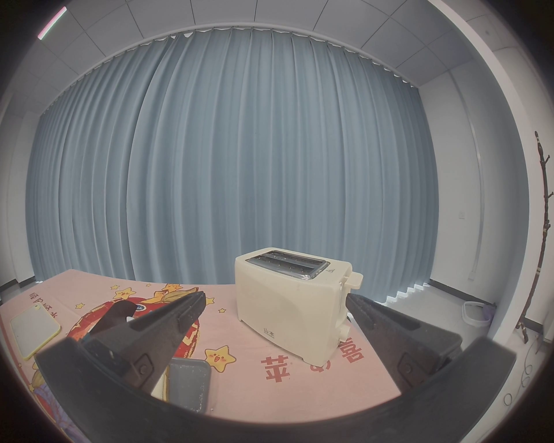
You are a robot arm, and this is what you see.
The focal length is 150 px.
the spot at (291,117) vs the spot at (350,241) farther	the spot at (350,241)
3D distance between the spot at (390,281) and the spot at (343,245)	783mm
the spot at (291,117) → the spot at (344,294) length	1137mm
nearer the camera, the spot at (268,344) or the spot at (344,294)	the spot at (344,294)
